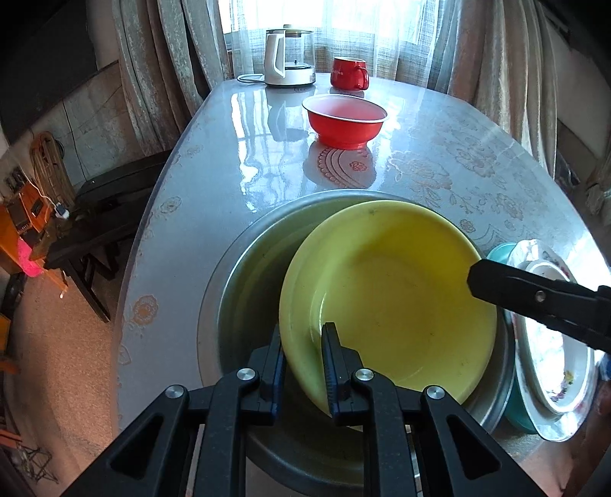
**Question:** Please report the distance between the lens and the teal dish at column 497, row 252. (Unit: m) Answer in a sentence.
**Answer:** In camera coordinates, the teal dish at column 497, row 252 has a depth of 0.173 meters.

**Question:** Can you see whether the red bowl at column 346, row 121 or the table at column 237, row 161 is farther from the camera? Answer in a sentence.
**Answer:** Out of the red bowl at column 346, row 121 and the table at column 237, row 161, the one further from the camera is the table.

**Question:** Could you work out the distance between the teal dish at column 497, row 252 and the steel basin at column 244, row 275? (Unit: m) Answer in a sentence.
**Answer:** The distance of the teal dish at column 497, row 252 from the steel basin at column 244, row 275 is about 0.228 meters.

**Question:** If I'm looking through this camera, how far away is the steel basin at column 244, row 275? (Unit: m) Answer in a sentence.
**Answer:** From the lens, the steel basin at column 244, row 275 is about 0.121 meters away.

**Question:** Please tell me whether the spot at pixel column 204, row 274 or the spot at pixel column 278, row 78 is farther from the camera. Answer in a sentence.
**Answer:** When the spot at pixel column 204, row 274 and the spot at pixel column 278, row 78 are compared by camera distance, the farther is the spot at pixel column 278, row 78.

